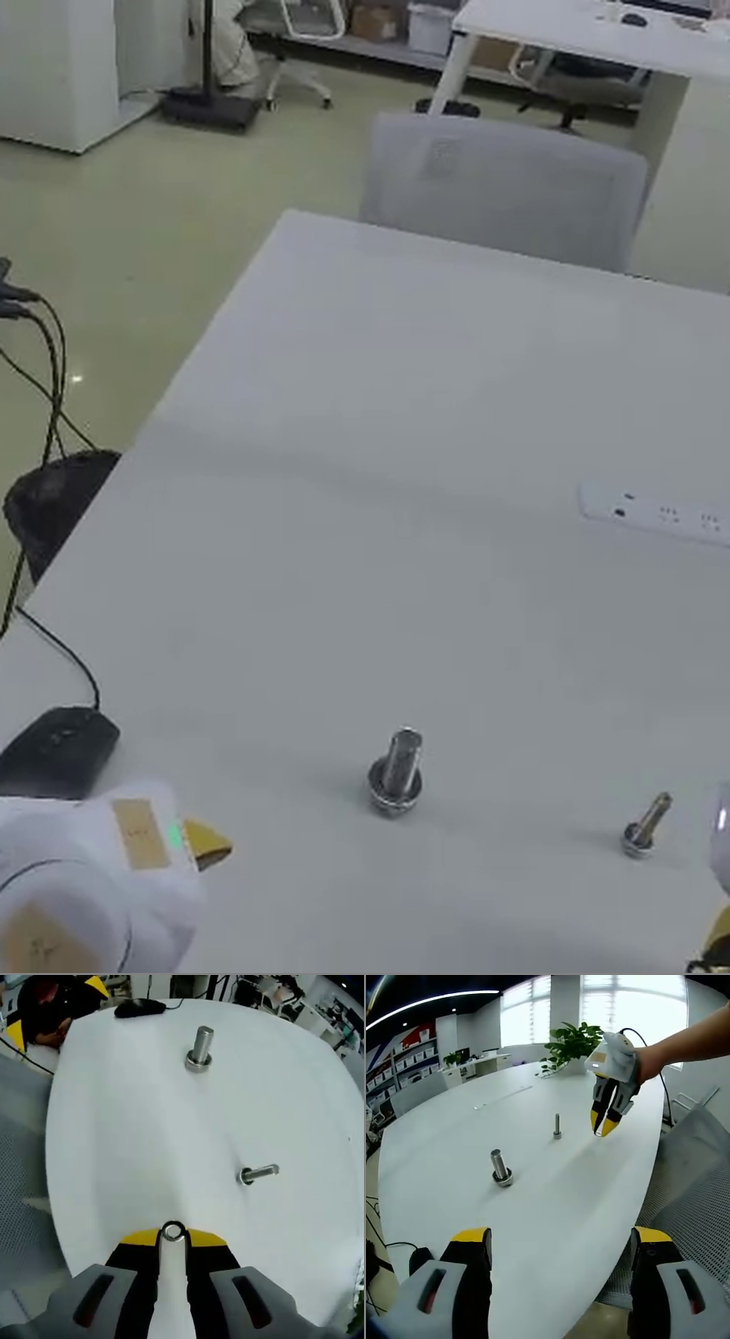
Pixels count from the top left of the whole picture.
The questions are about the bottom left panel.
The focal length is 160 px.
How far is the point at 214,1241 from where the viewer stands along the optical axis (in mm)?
85

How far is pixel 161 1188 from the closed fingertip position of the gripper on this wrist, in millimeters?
51

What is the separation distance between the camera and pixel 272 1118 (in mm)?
199

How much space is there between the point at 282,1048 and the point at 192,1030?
0.224 metres

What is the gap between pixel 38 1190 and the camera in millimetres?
143

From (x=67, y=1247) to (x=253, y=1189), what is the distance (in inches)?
9.07

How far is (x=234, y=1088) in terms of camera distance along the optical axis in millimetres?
203

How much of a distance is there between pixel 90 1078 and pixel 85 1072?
0.070ft

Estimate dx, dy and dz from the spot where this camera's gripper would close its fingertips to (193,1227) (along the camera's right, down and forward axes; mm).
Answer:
(22, 9, 31)

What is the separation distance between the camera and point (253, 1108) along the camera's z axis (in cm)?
19.9

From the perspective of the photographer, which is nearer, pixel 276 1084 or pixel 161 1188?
pixel 161 1188

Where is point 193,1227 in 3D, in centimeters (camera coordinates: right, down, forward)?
(1.3, 7.2, 15.5)

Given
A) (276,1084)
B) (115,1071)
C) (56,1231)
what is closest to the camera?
(56,1231)

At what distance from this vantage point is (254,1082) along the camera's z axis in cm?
21.2

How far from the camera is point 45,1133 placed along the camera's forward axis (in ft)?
0.526

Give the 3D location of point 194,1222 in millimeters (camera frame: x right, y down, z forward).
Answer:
(14, 68, 157)

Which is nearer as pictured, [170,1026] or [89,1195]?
[89,1195]

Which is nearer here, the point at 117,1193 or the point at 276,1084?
the point at 117,1193

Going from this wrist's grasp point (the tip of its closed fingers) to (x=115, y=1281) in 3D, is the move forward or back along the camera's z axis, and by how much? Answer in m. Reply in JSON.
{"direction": "back", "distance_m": 0.078}

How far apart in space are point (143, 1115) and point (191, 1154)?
0.232 feet

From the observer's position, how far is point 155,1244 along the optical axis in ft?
0.267

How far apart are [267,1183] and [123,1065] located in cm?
25.0

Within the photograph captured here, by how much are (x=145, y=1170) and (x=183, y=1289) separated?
0.144 meters

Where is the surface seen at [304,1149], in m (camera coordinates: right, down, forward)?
(0.190, -0.012, 0.196)

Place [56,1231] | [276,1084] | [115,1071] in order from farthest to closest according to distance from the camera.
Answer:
[276,1084], [115,1071], [56,1231]

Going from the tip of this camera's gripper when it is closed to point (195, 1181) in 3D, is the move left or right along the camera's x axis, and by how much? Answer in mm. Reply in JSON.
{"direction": "right", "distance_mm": 22}

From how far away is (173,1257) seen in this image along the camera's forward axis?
0.477 ft
